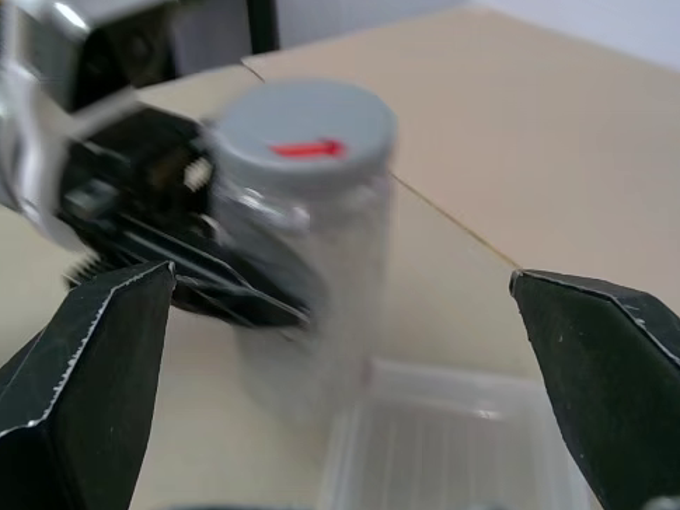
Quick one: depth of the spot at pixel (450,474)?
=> I'd say 281 mm.
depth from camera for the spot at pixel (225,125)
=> 141 mm from the camera.
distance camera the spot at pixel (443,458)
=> Estimated at 286 mm.
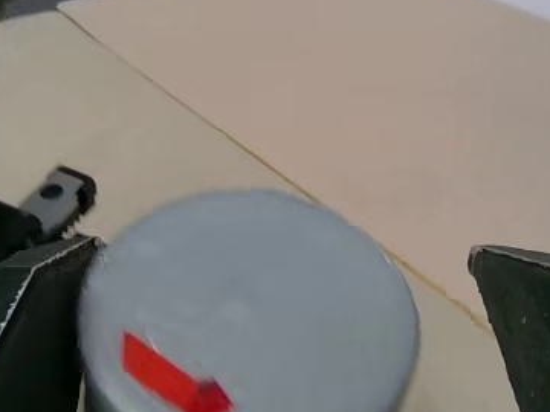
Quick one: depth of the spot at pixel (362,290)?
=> I'd say 92 mm.
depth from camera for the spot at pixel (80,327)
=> 83 mm from the camera.
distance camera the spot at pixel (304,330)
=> Estimated at 86 mm.
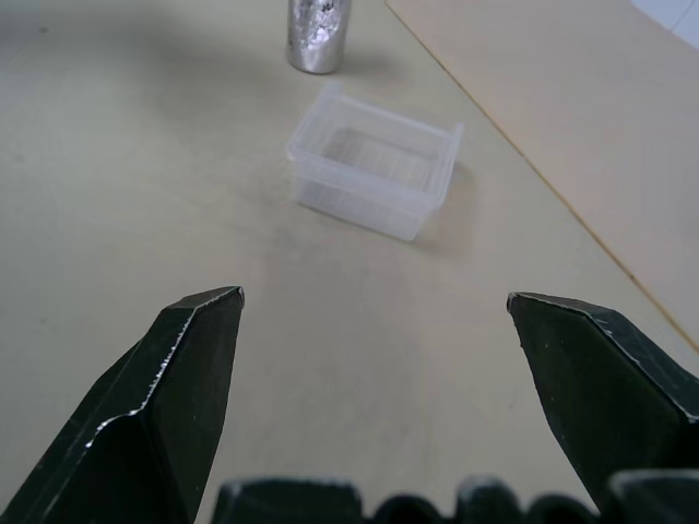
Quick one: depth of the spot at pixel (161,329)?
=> I'd say 71 mm.
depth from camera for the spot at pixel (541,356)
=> 89 mm from the camera.
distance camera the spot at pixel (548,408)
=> Estimated at 86 mm.
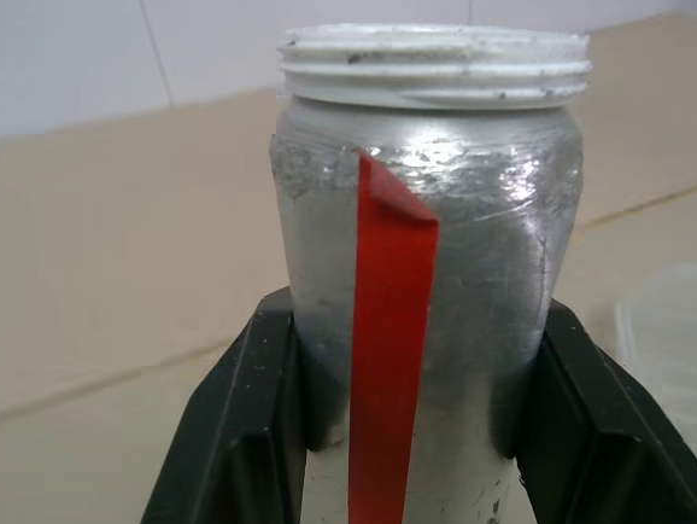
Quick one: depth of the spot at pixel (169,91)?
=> I'd say 524 mm.
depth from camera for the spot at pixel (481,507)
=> 82 mm from the camera.
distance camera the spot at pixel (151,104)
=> Estimated at 524 mm.
